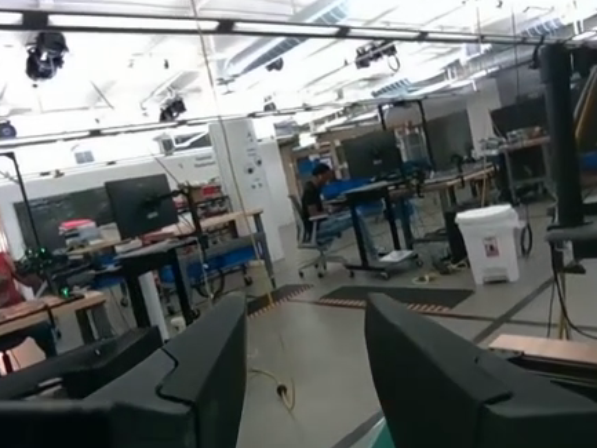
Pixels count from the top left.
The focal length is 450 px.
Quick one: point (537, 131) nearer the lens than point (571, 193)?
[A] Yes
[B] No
B
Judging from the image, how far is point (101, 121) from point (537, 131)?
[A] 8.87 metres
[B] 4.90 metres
B
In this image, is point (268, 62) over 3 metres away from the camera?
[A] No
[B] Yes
B
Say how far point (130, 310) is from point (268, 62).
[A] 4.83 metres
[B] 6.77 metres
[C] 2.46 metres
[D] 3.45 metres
D
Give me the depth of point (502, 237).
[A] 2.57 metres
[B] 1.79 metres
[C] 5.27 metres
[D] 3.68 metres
D
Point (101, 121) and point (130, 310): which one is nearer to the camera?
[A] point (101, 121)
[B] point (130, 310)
B
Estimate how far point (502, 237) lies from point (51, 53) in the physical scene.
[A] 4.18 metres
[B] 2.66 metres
A
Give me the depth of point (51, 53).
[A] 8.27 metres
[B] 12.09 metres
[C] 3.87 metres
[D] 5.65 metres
C
